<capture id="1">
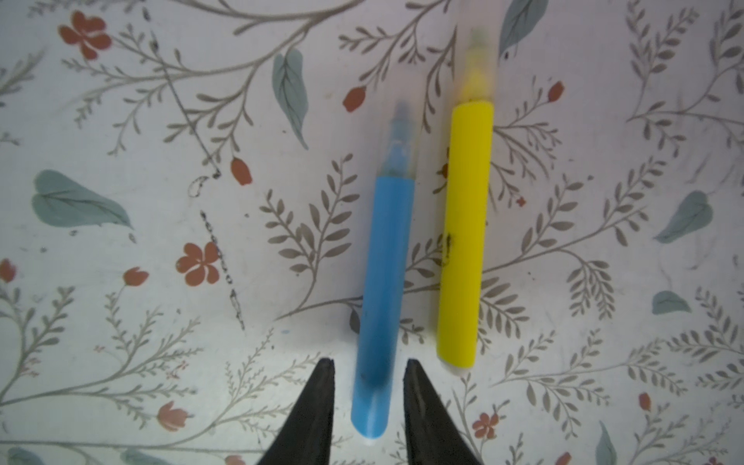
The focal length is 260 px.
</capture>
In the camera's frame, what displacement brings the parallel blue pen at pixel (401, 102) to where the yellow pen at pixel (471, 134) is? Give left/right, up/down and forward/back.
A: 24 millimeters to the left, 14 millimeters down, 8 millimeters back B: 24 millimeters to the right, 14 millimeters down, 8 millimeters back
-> B
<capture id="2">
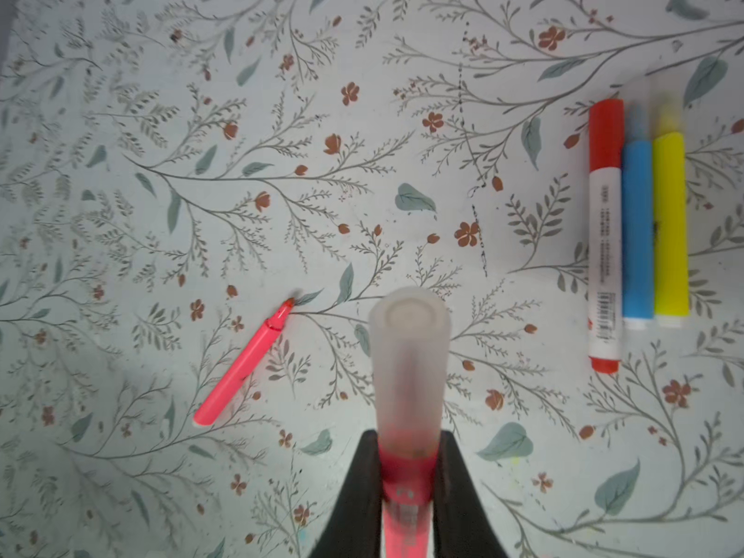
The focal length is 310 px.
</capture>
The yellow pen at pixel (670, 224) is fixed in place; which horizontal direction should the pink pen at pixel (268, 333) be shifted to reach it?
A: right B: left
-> A
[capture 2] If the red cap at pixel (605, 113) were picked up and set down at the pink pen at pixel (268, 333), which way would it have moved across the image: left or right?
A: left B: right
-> A
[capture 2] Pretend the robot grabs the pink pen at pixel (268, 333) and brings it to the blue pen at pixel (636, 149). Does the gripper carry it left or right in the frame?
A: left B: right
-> B
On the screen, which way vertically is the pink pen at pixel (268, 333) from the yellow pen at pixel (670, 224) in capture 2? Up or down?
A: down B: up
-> A
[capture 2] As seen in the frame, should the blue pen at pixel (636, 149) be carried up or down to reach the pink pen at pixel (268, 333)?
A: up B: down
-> B
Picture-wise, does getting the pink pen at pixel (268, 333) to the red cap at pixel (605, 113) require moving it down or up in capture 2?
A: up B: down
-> A
